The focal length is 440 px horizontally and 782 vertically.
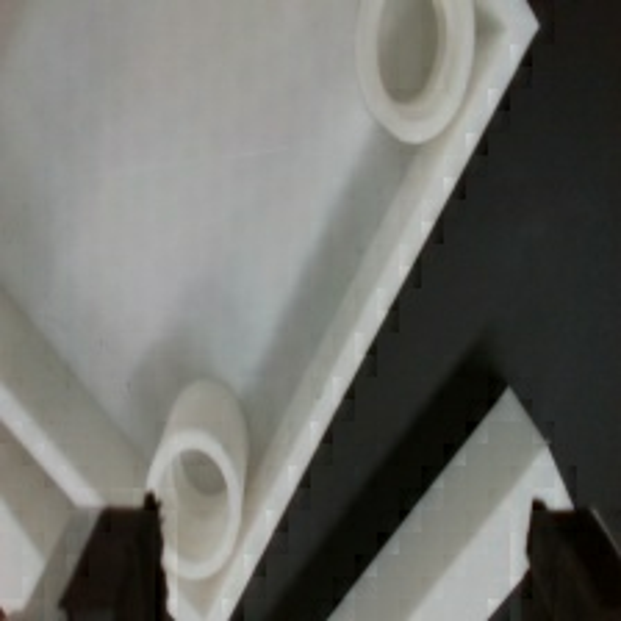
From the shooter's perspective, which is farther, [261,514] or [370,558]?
[370,558]

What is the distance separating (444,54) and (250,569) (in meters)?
0.128

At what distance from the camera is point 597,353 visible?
0.602ft

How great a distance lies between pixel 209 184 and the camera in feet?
0.538

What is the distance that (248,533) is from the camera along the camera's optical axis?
0.554 ft

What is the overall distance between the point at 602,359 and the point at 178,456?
0.178 m

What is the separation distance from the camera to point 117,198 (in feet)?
0.536

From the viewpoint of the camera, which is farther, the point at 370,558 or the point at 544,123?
the point at 370,558

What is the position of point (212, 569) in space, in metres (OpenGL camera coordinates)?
(-0.041, -0.059, -0.175)

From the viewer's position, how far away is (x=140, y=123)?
16.0cm

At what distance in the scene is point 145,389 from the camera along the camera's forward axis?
0.576 feet

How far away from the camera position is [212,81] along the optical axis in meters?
0.158

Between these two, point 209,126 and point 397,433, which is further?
point 397,433

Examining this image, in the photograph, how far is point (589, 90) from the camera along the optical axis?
0.165 m

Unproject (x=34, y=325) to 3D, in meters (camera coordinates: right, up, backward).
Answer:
(-0.108, -0.004, -0.170)

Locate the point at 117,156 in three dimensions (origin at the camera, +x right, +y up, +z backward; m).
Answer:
(-0.072, 0.031, -0.161)

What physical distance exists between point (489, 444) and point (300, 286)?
0.084 m

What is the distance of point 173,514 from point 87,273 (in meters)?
0.063

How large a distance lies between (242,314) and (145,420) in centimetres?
4.7

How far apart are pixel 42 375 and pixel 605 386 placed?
228mm

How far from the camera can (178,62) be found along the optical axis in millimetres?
157
